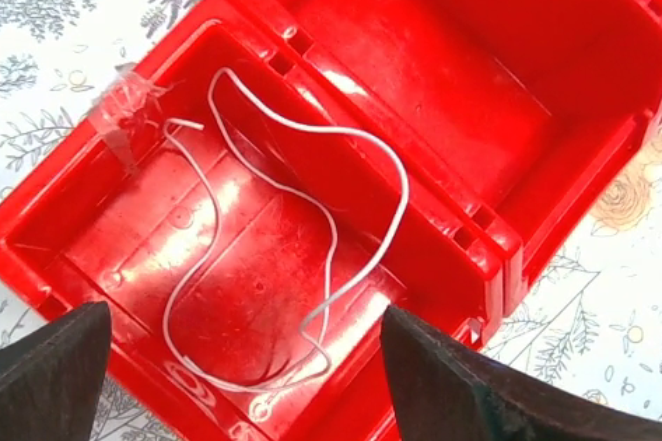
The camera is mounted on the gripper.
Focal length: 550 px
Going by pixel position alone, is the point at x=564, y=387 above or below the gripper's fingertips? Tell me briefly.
In the picture, the point at x=564, y=387 is below the gripper's fingertips.
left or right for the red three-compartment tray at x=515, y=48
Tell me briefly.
Easy: right.
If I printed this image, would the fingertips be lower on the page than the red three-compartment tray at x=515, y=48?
Yes.
